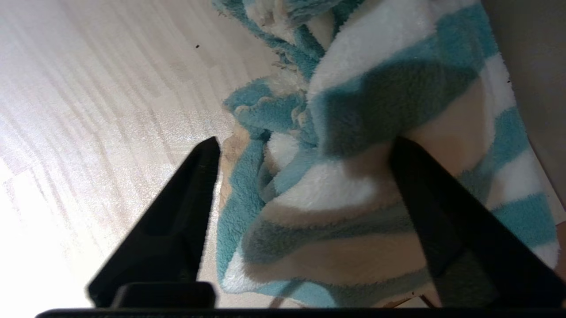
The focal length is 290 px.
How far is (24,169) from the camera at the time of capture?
0.667ft

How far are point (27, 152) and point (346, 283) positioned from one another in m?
0.234

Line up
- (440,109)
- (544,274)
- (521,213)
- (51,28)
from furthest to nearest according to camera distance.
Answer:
(51,28), (521,213), (440,109), (544,274)

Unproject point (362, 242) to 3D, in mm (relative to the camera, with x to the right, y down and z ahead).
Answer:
(38, 40, 137)

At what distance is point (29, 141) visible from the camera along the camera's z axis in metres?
0.203

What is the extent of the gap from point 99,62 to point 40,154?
7.9cm

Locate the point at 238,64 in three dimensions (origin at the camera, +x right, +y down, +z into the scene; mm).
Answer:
(-32, -66, 197)

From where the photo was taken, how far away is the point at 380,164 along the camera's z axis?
111 millimetres

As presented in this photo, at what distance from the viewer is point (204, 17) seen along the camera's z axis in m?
0.196

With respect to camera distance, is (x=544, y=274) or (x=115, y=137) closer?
(x=544, y=274)

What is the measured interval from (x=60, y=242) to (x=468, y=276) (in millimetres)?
249

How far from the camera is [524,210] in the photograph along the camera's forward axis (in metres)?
0.166

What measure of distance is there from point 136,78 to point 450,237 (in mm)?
207

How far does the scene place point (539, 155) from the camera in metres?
0.179

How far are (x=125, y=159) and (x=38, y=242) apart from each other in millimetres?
89

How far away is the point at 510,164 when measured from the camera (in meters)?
0.163

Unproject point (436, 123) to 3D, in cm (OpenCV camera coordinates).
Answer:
(6.0, -1.5, 11.1)

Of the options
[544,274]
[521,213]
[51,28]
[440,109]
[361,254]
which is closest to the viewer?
[544,274]

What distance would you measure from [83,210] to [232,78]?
0.467 ft

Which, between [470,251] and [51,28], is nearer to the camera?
[470,251]

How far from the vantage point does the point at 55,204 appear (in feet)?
0.667

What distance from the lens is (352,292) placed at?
0.148 metres
